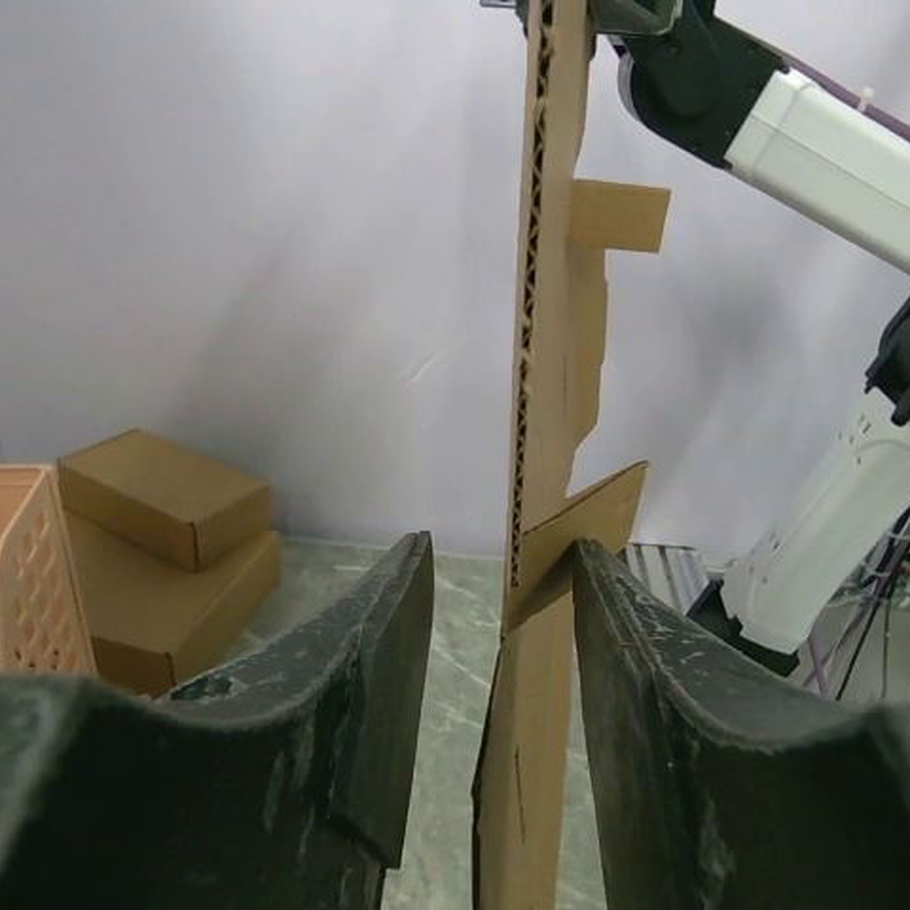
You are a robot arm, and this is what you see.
The estimated depth of the cardboard at pixel column 173, row 501 from the camera is 66.7 cm.
In the real world, the longest dimension of the cardboard at pixel column 173, row 501 is about 19.3 cm.
